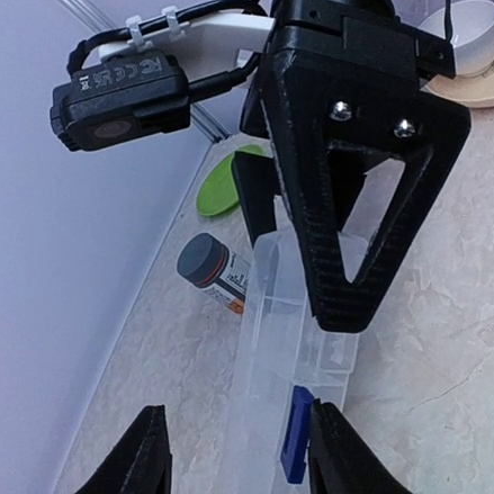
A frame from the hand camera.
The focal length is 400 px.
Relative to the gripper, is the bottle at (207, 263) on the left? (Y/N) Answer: Y
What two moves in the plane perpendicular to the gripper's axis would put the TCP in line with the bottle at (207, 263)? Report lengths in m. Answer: Go 0.024 m left and 0.114 m down.
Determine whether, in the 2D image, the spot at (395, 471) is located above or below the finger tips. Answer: The spot at (395, 471) appears below the finger tips in the 2D image.
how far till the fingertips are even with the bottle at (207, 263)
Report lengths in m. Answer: Estimated 0.264 m.
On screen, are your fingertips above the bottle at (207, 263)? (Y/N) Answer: N.
